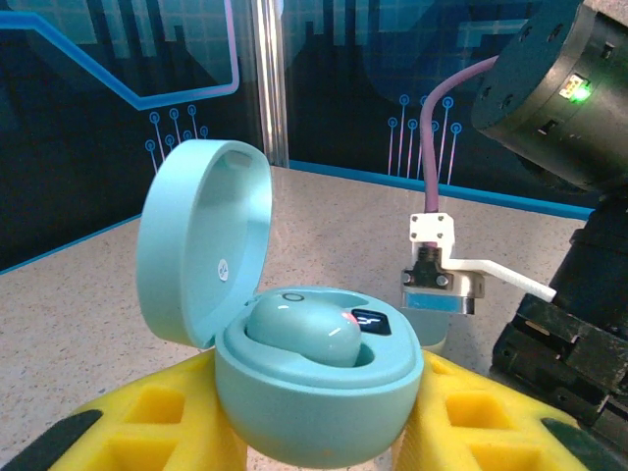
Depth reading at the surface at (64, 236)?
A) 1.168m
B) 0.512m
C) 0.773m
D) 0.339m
B) 0.512m
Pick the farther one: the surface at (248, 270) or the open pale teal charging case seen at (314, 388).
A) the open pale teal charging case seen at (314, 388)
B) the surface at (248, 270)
B) the surface at (248, 270)
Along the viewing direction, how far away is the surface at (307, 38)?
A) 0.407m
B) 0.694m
B) 0.694m
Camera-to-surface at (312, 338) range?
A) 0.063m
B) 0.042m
A) 0.063m
